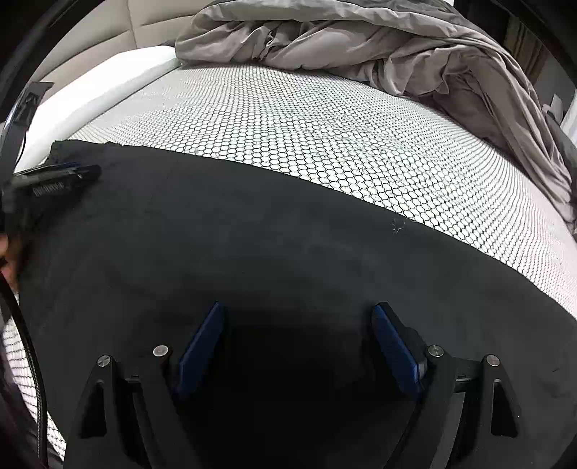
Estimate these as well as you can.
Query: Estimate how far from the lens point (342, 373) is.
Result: 3.8 in or so.
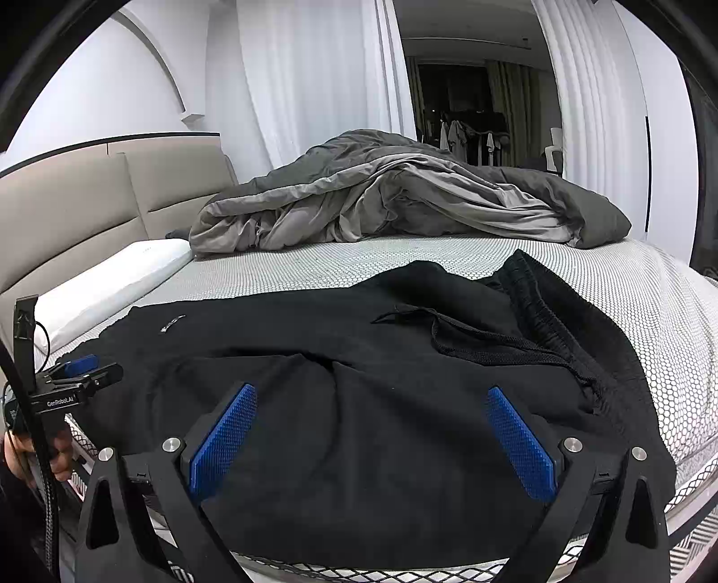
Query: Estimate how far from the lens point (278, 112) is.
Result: 59.9 in or so.
